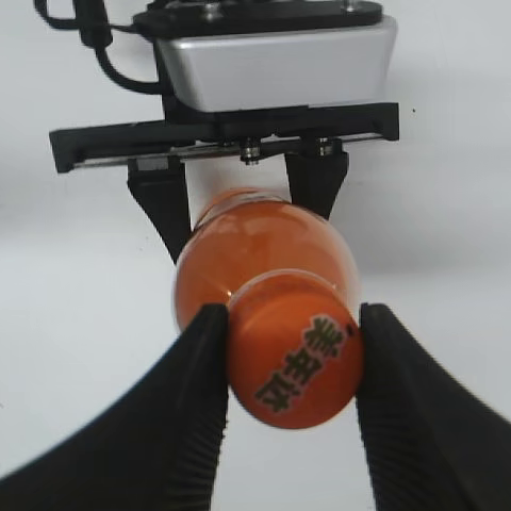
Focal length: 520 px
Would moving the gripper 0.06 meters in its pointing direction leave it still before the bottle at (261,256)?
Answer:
nope
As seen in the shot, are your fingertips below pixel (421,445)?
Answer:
nope
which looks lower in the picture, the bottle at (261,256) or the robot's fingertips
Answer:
the robot's fingertips
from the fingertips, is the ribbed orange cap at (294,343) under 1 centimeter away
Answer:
nope
